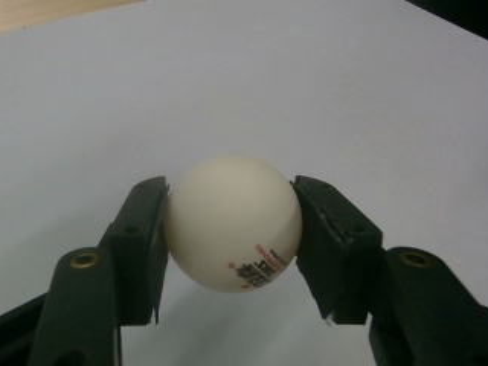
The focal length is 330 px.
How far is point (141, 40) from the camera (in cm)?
26.7
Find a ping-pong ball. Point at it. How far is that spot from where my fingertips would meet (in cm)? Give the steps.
Where the fingertips would meet: at (226, 205), depth ≈ 11.4 cm
Ping-pong ball: at (231, 223), depth ≈ 6.9 cm
Forward = object depth - fingertip depth = 6.9 - 11.4 = -4.5 cm
Right of the fingertips ≈ -0.3 cm
Down from the fingertips ≈ 0.1 cm
Distance = √(forward² + right² + down²) = √((-4.5)² + (-0.3)² + 0.1²) = 4.5 cm
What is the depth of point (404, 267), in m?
0.063
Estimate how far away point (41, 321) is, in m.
0.053
